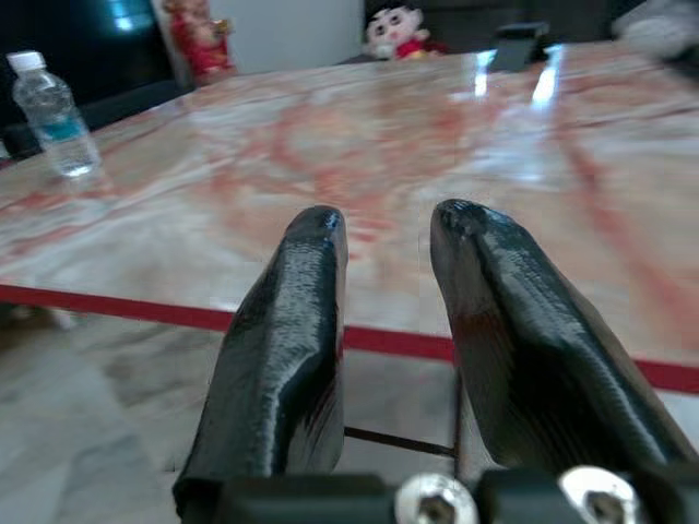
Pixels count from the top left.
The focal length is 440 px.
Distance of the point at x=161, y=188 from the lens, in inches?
18.0 in

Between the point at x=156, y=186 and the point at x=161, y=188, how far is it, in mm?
10 mm

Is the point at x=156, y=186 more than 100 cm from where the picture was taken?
no

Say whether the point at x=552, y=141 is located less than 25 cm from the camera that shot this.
no

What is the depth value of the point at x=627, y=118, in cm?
43.9 cm

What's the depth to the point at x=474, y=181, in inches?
14.1 in

